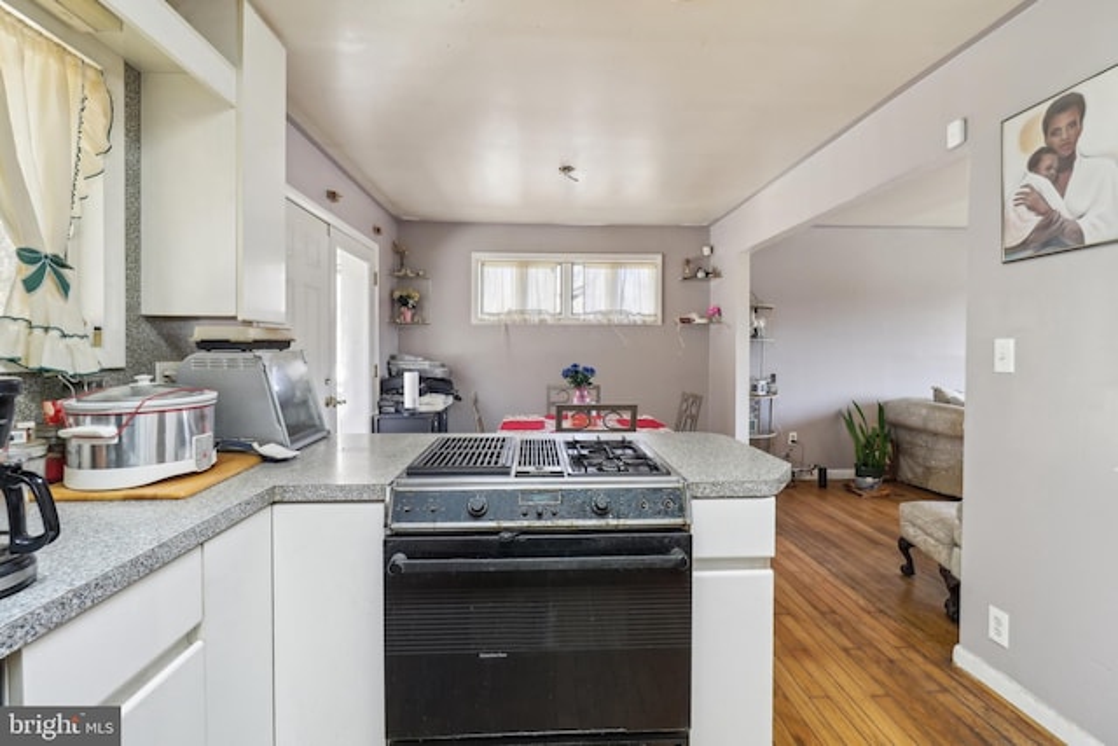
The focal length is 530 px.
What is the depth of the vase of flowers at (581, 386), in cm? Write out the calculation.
Edge pixels: (578, 363), (578, 404)
Actual size ≈ 30.4 cm
Size in pixels = 404 − 363 = 41 px
Distance from the camera = focal length × actual size ÷ size in pixels = 530 × 30.4 ÷ 41 = 393.0 cm
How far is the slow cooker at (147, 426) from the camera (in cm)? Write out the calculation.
Edge pixels: (58, 433), (214, 433)
Actual size ≈ 35.0 cm
Size in pixels = 214 − 58 = 156 px
Distance from the camera = focal length × actual size ÷ size in pixels = 530 × 35.0 ÷ 156 = 118.9 cm
